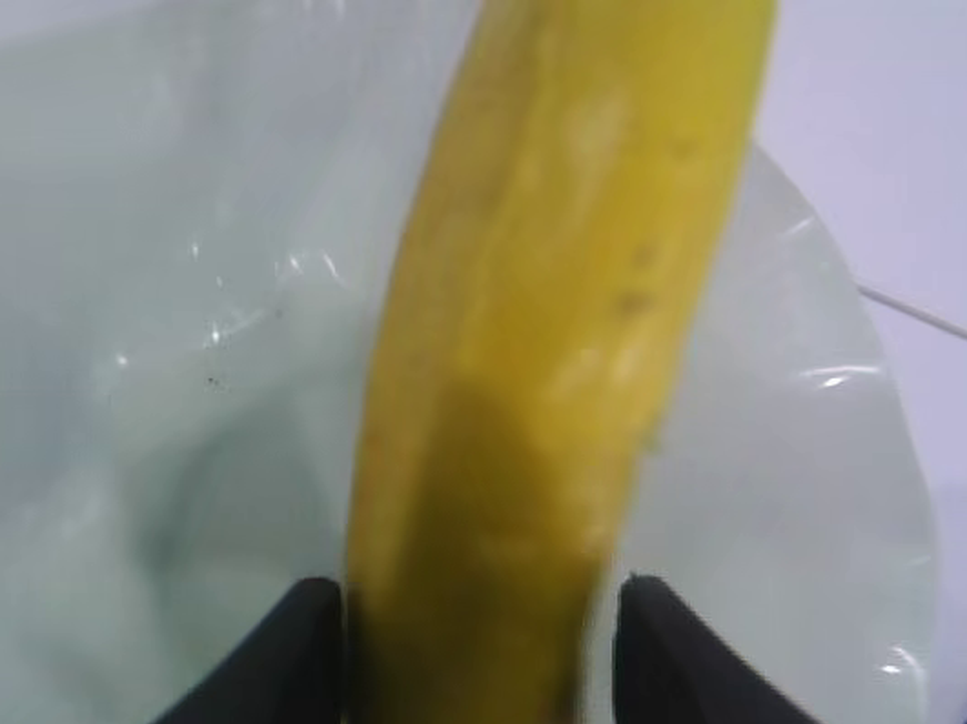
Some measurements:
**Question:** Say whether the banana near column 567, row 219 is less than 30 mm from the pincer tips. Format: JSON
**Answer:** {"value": false}

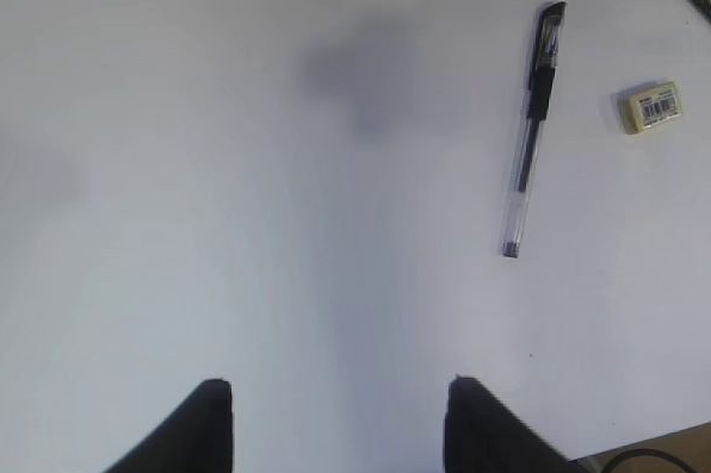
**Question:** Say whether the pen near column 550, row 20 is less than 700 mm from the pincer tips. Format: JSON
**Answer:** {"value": true}

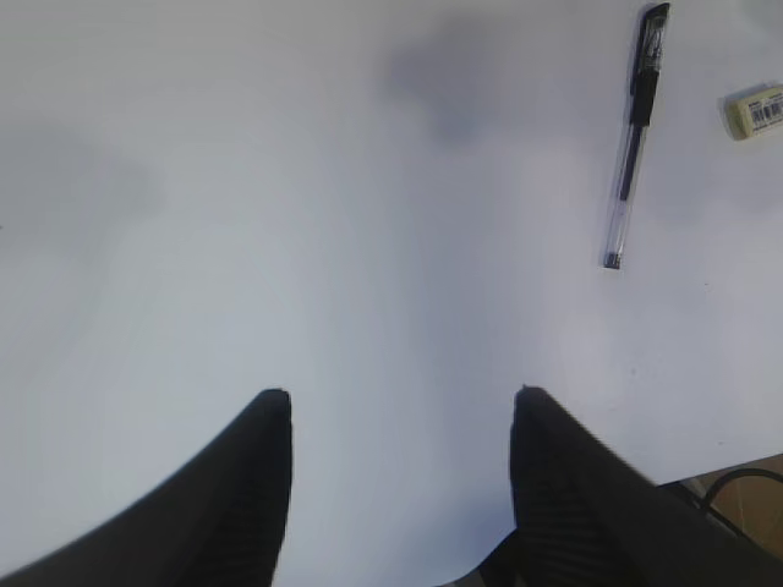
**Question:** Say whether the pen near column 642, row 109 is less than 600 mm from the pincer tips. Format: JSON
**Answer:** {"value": true}

